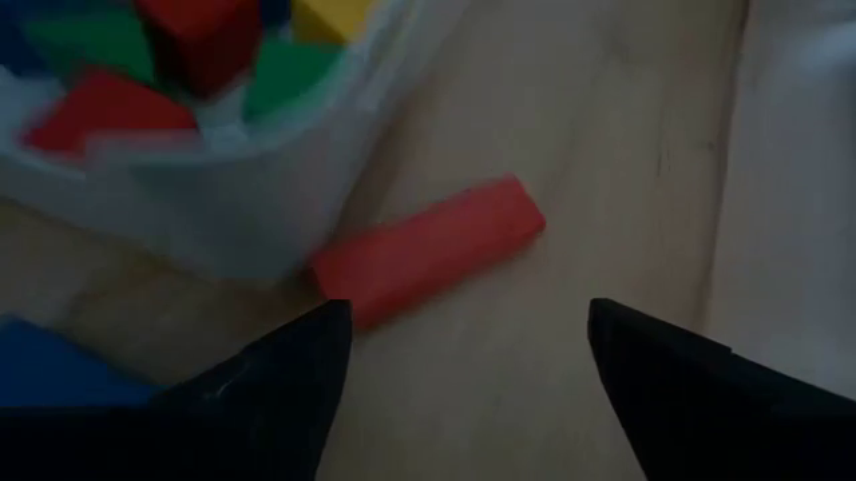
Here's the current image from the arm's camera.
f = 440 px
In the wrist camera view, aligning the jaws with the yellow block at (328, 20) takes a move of 44 mm left and 74 mm up.
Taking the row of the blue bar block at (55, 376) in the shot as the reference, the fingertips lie above it.
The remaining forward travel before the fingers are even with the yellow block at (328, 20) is 60 mm.
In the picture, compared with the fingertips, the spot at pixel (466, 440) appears lower.
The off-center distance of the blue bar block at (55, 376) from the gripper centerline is 98 mm left.
